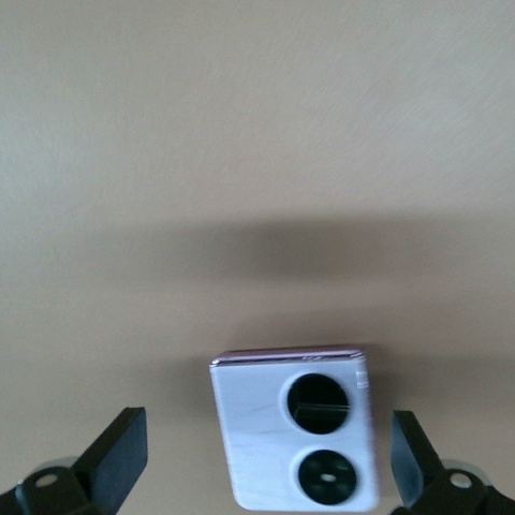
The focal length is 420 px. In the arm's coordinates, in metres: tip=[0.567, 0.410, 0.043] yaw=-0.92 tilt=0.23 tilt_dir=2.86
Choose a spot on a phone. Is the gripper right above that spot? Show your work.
Phone: at (295, 430)
Going straight down, the gripper lands at: (286, 381)
Error right in the picture ≈ 0.005 m
Error up in the picture ≈ -0.025 m
Picture right, in the arm's axes = (cos(yaw), sin(yaw)) = (cos(-0.92), sin(-0.92)) = (0.606, -0.796)
Picture up, in the arm's axes = (-sin(yaw), cos(yaw)) = (0.796, 0.606)
Move = error right · picture right + error up · picture up = 0.005 · (0.606, -0.796) + (-0.025) · (0.796, 0.606) = (-0.017, -0.019) m
New position = tip + move = (0.567, 0.410) + (-0.017, -0.019) = (0.550, 0.391) m
Distance to move = √((-0.017)² + (-0.019)²) = 0.025 m
Lined up (within 0.02 m)? 0.025 ≥ 0.02, so no
